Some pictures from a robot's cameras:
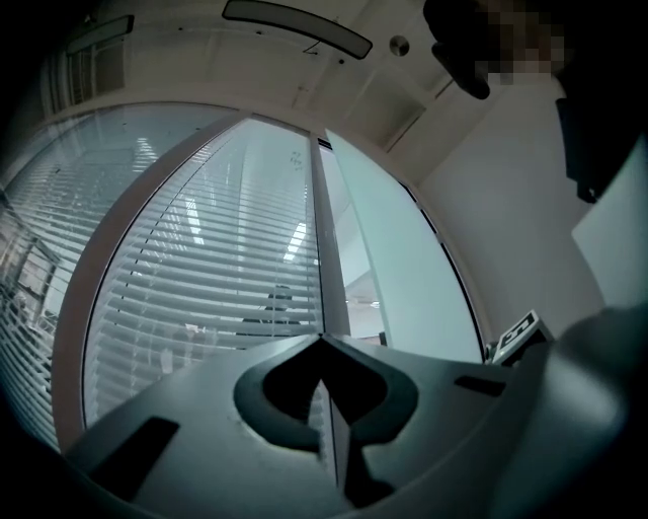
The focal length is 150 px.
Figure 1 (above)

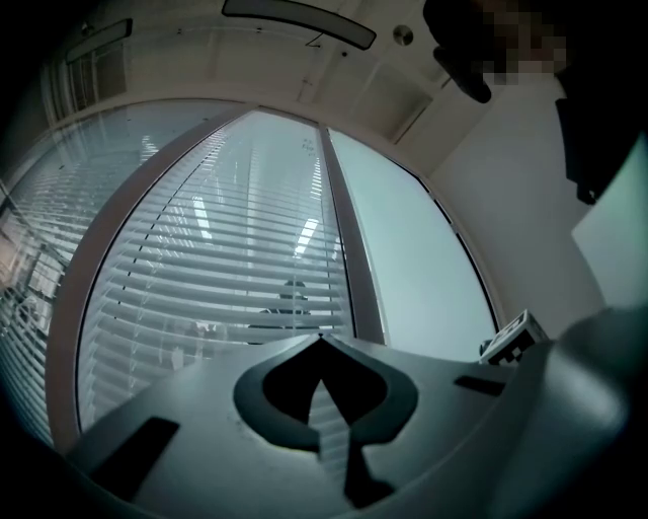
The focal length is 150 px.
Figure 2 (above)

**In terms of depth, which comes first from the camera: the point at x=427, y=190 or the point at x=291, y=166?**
The point at x=291, y=166.

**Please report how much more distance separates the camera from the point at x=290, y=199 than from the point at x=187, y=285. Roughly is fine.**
Approx. 16 centimetres.

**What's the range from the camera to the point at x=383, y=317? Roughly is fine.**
Approx. 25 centimetres.

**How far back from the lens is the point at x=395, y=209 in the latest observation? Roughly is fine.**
Approx. 52 centimetres.

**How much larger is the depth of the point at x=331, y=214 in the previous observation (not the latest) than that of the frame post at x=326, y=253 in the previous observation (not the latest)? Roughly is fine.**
Approx. 9 centimetres.

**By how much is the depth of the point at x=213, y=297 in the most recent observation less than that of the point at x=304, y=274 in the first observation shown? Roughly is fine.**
14 centimetres.

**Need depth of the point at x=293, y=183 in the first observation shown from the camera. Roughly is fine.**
Approx. 45 centimetres.

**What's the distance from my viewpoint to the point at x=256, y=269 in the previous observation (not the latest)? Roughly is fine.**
Approx. 27 centimetres.

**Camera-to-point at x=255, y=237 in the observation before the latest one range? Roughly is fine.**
Approx. 30 centimetres.

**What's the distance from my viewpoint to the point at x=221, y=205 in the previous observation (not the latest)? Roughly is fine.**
Approx. 30 centimetres.

